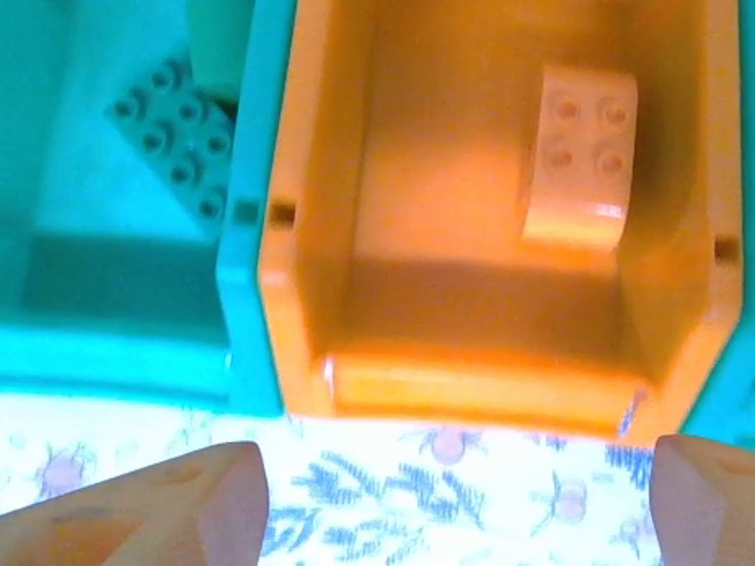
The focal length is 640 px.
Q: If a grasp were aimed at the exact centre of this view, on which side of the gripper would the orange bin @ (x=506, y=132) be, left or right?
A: Right
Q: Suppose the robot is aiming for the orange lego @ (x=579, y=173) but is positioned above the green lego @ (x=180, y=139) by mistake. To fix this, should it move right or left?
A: Right
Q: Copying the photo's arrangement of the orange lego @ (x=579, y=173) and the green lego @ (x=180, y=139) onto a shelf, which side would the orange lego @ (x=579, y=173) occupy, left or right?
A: Right
